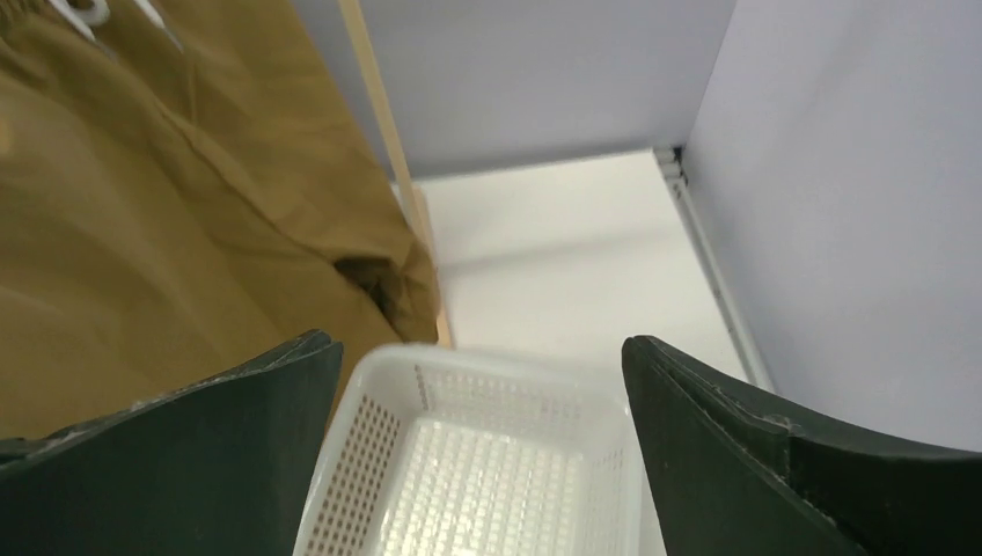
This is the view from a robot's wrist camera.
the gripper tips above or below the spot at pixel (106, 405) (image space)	Above.
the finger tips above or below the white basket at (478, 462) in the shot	Above.
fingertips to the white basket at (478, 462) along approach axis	10.3 centimetres.
